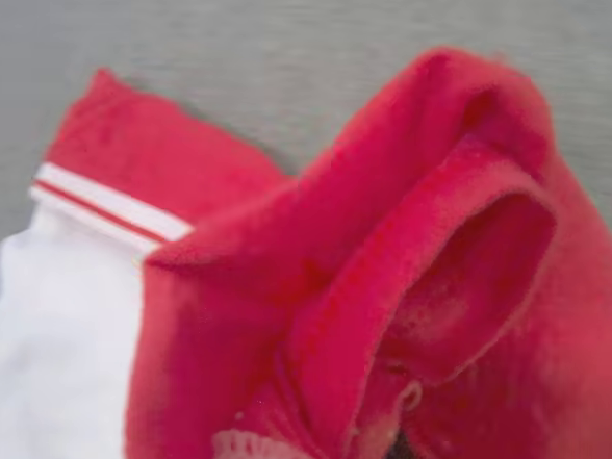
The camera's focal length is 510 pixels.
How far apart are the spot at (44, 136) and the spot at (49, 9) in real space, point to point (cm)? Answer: Around 7.9 cm
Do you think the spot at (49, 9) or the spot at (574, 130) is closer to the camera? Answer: The spot at (574, 130)
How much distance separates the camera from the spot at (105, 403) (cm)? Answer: Around 16.9 cm
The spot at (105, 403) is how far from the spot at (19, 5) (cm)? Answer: Around 23.9 cm
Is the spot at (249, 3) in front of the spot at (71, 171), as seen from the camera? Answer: No
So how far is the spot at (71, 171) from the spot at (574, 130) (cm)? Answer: Around 19.2 cm
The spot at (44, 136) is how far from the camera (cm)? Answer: Around 25.6 cm
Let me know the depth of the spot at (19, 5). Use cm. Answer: Around 29.7 cm
